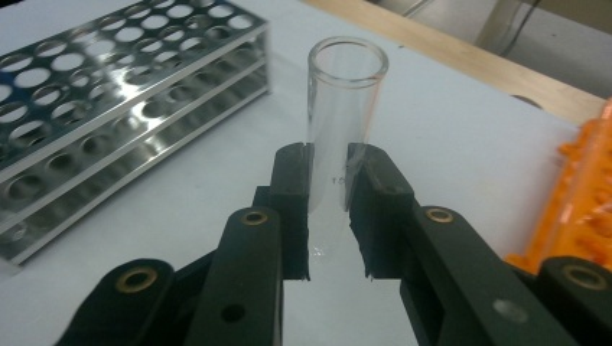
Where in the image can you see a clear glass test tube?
(345,108)

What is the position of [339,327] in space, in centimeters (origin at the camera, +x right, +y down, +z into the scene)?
(2.1, 9.6, 19.3)

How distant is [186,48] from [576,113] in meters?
0.41

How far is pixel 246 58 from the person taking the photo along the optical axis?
0.27 meters

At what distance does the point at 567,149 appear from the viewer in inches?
10.65

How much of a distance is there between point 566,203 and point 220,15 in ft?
0.95

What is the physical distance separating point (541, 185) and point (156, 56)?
1.060ft

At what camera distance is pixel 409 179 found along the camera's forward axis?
26.1cm

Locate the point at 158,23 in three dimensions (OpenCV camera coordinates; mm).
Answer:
(-116, -117, 245)

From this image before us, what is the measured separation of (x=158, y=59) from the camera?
219mm

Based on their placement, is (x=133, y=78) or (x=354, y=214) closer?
(x=354, y=214)

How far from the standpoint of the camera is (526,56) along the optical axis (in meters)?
1.58

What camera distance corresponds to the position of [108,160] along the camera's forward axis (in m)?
0.21

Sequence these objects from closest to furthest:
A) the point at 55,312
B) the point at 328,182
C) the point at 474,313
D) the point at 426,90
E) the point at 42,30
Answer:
the point at 474,313, the point at 328,182, the point at 55,312, the point at 426,90, the point at 42,30

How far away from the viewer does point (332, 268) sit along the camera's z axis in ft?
0.70

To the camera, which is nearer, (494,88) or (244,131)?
(244,131)

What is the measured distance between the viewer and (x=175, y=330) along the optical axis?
0.194 ft

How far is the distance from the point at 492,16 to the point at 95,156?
1.59m
